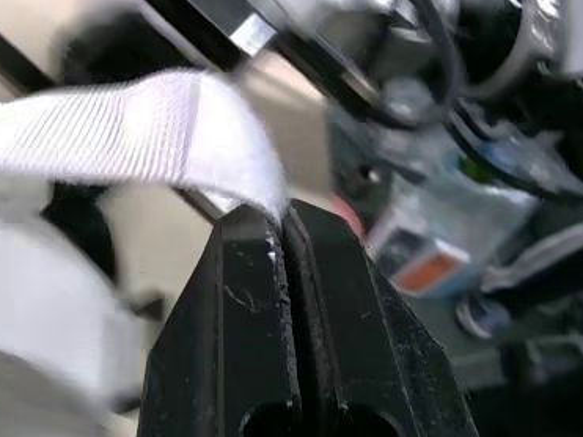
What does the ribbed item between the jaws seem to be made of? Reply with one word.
Fabric
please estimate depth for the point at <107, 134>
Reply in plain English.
In camera coordinates, the point at <107, 134> has a depth of 9 centimetres.
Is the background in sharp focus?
No, it's blurry.
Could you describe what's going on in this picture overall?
A black two-jawed gripper is holding the end of a white, ribbed piece of fabric. Behind it is a blurry, cluttered area with dark cables, a clear plastic bag or package and other odds and ends. A pale surface and a large white shape are on the left.
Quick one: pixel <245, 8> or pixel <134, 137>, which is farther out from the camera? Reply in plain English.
Measured from the camera, the farther of pixel <134, 137> and pixel <245, 8> is pixel <245, 8>.
